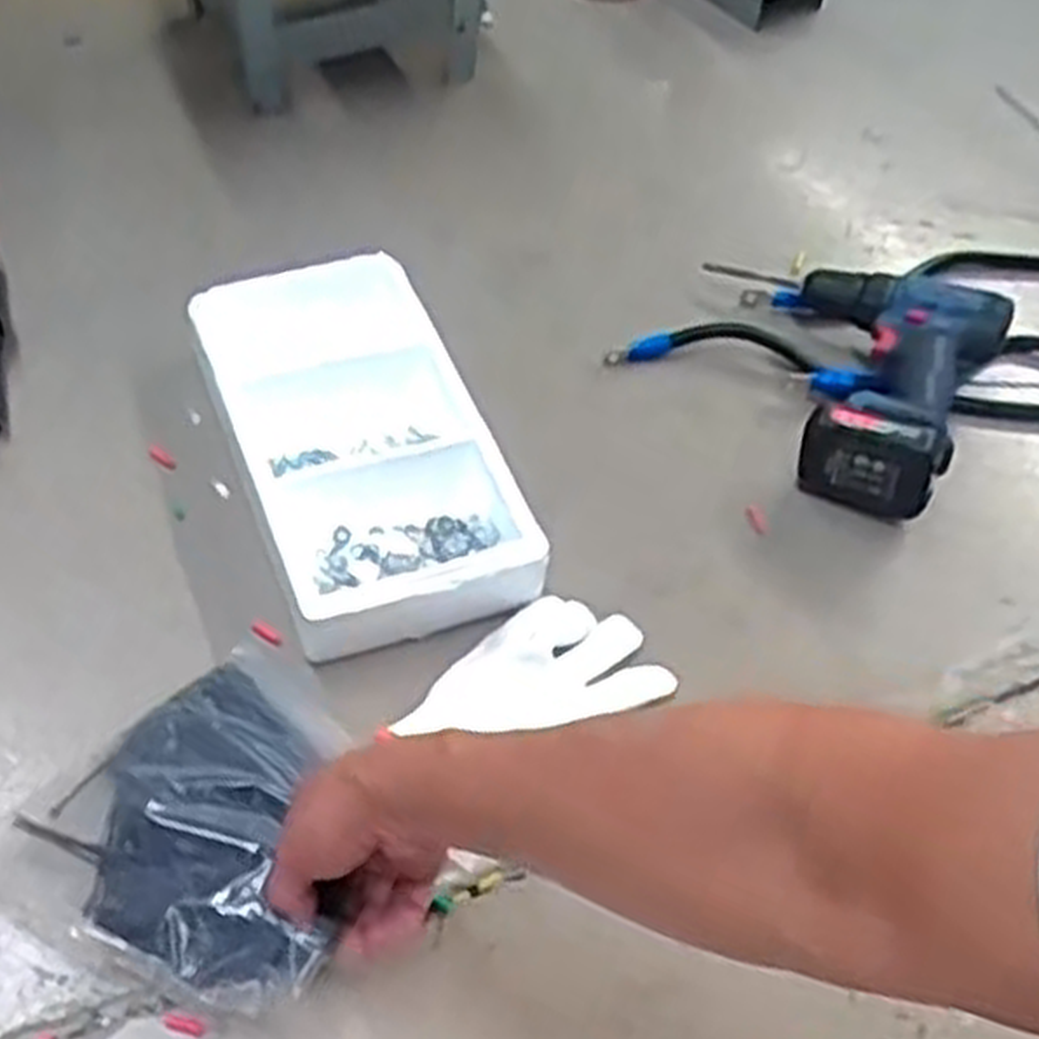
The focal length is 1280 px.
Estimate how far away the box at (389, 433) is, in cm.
92.5
